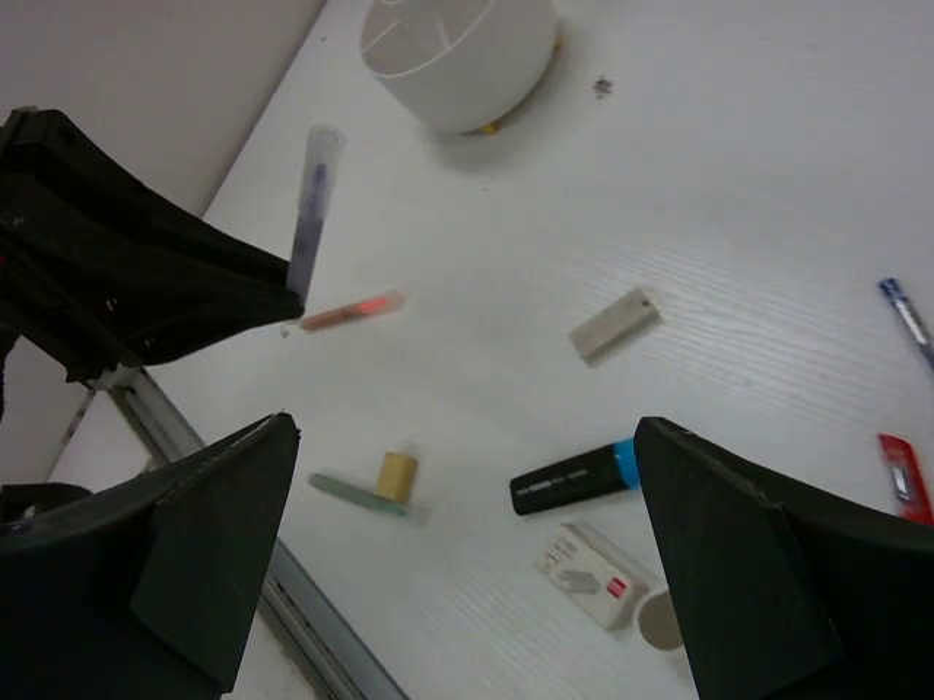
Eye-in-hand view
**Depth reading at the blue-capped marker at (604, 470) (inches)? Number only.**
12.7

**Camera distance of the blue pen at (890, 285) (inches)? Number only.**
11.1

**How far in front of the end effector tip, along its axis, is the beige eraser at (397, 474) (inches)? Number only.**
4.6

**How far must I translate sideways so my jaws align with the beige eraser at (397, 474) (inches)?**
1.8 to the left

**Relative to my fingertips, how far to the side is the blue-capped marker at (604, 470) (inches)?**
3.1 to the right

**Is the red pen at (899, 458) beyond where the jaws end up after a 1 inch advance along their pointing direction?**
yes

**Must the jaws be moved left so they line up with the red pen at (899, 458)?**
no

